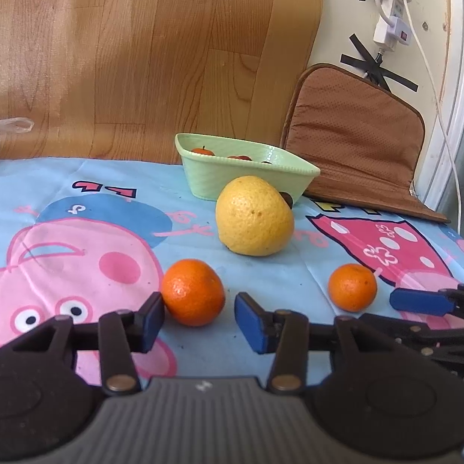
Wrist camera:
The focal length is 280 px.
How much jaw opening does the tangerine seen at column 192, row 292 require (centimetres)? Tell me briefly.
3.1 centimeters, roughly.

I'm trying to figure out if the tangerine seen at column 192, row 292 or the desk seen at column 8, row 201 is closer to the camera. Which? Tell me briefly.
The tangerine, it seems.

